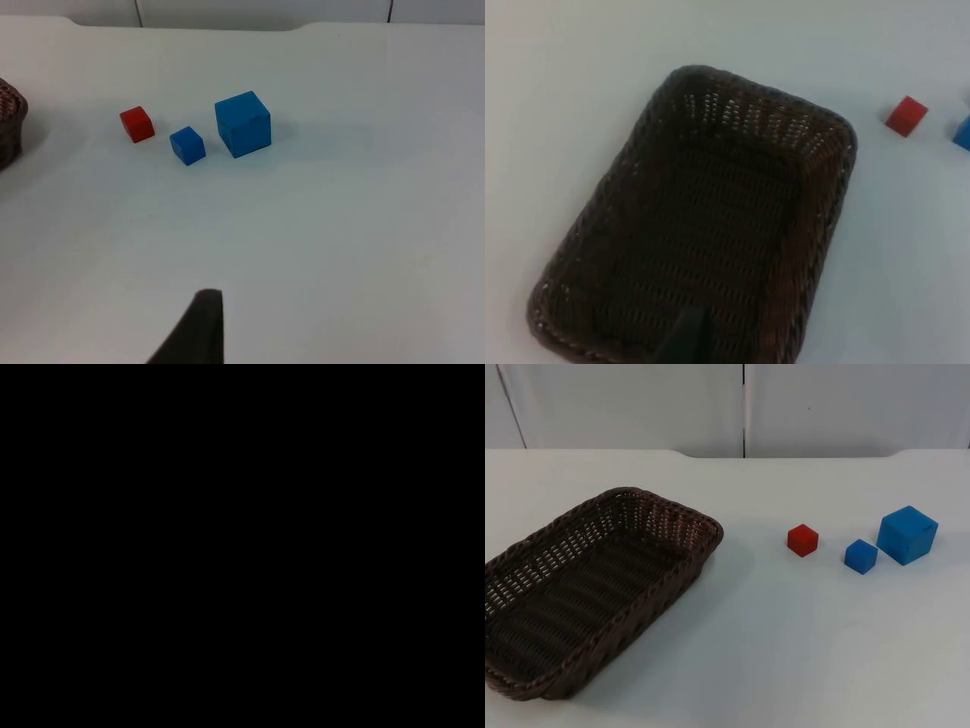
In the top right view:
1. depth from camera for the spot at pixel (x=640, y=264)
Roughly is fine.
18 in
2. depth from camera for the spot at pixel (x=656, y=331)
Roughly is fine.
17 in
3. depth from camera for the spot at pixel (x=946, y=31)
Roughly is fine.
28 in
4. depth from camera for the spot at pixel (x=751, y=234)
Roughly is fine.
19 in
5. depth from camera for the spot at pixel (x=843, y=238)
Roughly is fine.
20 in
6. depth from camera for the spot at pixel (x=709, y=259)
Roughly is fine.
18 in
